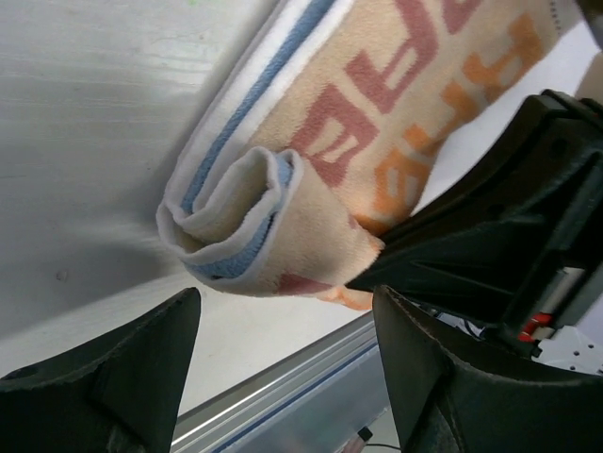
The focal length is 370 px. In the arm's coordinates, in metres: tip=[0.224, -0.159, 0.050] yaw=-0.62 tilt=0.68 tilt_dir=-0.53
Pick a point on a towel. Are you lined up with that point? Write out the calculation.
Towel: pixel (311, 155)
Spot straight below the gripper: (287, 290)
Offset right in the image ≈ 0.030 m
Offset up in the image ≈ 0.040 m
Image right, in the arm's axes = (cos(yaw), sin(yaw)) = (cos(-0.62), sin(-0.62)) = (0.814, -0.581)
Image up, in the arm's axes = (-sin(yaw), cos(yaw)) = (0.581, 0.814)
Move = offset right × image right + offset up × image up = 0.030 × (0.814, -0.581) + 0.040 × (0.581, 0.814) = (0.048, 0.015) m
Target = tip + move = (0.224, -0.159) + (0.048, 0.015) = (0.272, -0.144) m
Length of the move = √(0.048² + 0.015²) = 0.050 m
Lined up (within 0.02 m)? 0.050 ≥ 0.02, so no
